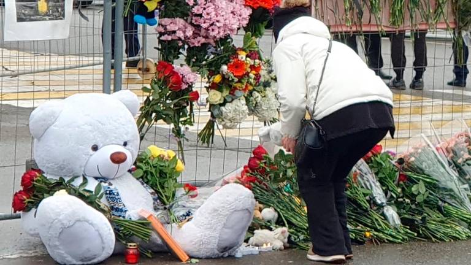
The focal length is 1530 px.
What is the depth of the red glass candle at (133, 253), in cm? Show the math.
Edge pixels: (132, 242), (132, 264)
Real span ~ 11.2 cm
Span in the image = 264 - 242 = 22 px
Depth = focal length * real span / span in the image = 1530 * 11.2 / 22 = 778.9 cm
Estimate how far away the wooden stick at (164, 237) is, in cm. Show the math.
Edge pixels: (142, 209), (188, 261)
Real span ~ 37.0 cm
Span in the image = sqrt((188 - 142)**2 + (261 - 209)**2) = 69 px
Depth = focal length * real span / span in the image = 1530 * 37.0 / 69 = 820.4 cm
